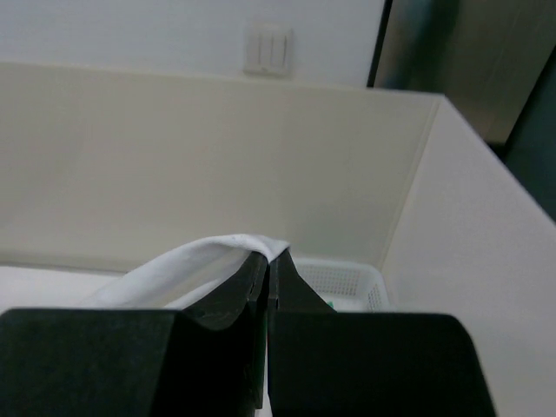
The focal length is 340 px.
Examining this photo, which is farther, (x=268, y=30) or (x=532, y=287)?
(x=268, y=30)

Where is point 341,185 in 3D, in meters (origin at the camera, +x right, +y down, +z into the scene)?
(0.123, -0.045, 0.750)

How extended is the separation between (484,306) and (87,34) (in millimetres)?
787

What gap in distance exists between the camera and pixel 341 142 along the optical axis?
68.5 centimetres

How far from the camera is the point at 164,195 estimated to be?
0.785 meters

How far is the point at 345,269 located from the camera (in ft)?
2.928

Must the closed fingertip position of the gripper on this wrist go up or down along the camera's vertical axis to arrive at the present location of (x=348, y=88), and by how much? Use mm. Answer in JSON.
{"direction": "up", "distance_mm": 238}

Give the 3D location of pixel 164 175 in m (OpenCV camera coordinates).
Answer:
(-0.268, -0.067, 0.752)

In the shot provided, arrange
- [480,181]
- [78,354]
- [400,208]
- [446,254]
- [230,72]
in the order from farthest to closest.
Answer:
[400,208] > [230,72] > [446,254] > [480,181] > [78,354]

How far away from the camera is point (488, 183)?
18.47 inches

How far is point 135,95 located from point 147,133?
0.259 feet

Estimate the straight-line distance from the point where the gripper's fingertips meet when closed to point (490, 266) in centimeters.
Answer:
41.4

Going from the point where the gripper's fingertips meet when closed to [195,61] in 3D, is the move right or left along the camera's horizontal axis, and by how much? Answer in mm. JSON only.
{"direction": "left", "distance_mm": 161}

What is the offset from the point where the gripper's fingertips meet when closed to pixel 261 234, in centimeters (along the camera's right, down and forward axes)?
(-5.3, 5.2, 69.8)

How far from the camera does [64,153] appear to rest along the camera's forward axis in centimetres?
72.8

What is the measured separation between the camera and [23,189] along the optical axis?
0.792 m

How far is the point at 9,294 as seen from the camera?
2.811ft

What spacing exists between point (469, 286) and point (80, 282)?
91.7cm

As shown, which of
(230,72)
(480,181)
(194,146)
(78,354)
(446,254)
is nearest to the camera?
(78,354)

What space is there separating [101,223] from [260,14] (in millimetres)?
622

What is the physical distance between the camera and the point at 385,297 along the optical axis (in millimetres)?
817

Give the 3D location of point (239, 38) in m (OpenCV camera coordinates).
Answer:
(-0.083, -0.298, 0.604)

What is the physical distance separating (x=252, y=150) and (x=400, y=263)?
41.5 cm

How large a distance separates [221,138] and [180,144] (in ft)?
0.296

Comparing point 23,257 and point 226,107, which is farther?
point 23,257

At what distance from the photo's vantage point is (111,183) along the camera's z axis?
2.533 ft

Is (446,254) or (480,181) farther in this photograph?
(446,254)
